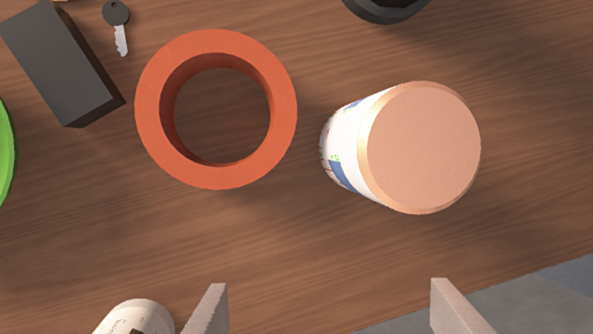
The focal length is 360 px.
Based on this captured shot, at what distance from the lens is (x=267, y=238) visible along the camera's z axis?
0.297m

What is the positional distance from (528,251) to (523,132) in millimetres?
111

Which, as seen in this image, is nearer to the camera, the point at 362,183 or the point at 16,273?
the point at 362,183

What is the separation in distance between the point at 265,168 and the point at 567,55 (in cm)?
29.7

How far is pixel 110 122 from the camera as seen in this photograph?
27.5cm

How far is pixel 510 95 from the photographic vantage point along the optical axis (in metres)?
0.320

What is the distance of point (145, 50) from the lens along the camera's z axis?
275 millimetres

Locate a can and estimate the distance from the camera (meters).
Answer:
(405,147), 0.193 meters

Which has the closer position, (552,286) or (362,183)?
(362,183)

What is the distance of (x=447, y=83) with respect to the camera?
311 millimetres

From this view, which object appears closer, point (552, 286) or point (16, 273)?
point (16, 273)

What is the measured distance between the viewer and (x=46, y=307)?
0.277 meters

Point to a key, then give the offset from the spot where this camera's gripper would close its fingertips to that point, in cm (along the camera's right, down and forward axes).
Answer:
(118, 21), offset (-14.5, -15.9, 13.6)

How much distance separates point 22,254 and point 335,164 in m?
0.246

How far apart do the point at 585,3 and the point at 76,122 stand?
0.438 meters

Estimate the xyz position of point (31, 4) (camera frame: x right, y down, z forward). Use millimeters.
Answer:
(-193, -119, 262)

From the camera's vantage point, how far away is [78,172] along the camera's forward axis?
0.274 meters

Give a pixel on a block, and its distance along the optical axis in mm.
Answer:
(61, 64), 241 mm

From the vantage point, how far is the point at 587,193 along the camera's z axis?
0.337 metres

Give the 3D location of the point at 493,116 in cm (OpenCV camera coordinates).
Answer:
(17.5, -4.5, 31.9)
